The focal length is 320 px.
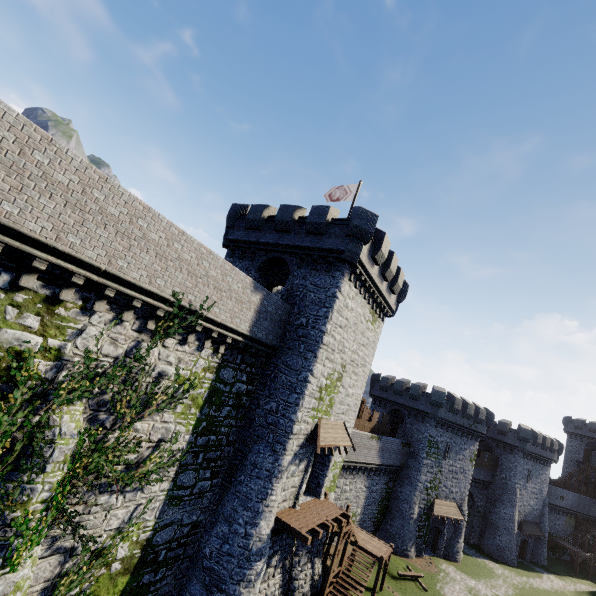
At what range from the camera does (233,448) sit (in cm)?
1750

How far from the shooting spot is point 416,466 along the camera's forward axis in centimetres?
3437

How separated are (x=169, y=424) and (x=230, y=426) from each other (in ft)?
13.3

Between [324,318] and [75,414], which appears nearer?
[75,414]

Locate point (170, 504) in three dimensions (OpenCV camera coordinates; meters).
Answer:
(-5.73, 9.32, 14.47)

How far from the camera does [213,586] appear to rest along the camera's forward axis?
1454 cm

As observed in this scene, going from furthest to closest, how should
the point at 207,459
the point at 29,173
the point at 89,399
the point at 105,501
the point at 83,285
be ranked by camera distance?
the point at 207,459 > the point at 105,501 > the point at 89,399 > the point at 83,285 > the point at 29,173

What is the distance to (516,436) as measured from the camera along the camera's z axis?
44.6 metres

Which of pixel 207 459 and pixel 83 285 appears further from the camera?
pixel 207 459

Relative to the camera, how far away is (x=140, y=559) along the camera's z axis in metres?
13.6

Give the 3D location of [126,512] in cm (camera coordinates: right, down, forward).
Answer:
(-674, 846, 1267)

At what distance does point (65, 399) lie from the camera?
9.80 metres

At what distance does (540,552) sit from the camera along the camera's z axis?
1739 inches

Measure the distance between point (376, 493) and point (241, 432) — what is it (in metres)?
22.7

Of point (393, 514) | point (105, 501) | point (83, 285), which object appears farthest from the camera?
point (393, 514)

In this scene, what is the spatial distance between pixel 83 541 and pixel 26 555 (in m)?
2.33

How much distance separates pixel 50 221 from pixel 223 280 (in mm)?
6520

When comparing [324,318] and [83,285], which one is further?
[324,318]

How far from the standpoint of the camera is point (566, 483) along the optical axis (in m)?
52.3

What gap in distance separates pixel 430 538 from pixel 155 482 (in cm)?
3736

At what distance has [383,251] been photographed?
20.3 m

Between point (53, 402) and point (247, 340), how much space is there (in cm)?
831

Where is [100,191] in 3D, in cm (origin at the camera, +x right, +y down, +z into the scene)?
(-581, -313, 960)
